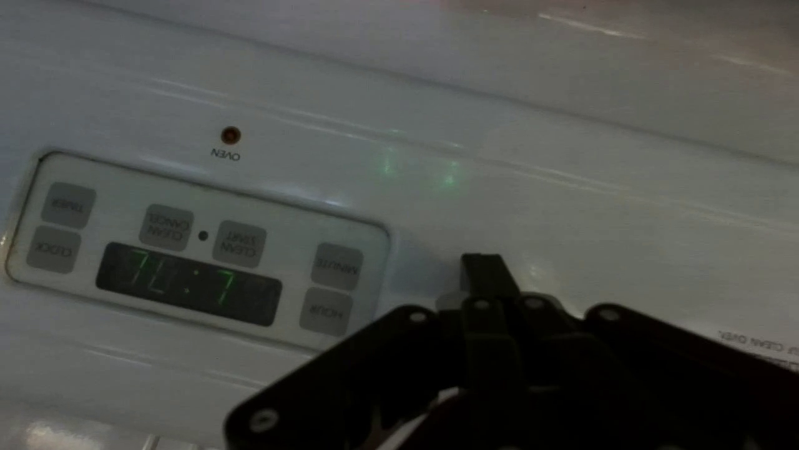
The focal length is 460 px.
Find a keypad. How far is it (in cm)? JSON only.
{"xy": [204, 215], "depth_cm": 18.3}
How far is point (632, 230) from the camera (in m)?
0.185
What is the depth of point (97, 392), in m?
0.173
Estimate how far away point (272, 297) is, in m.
0.179
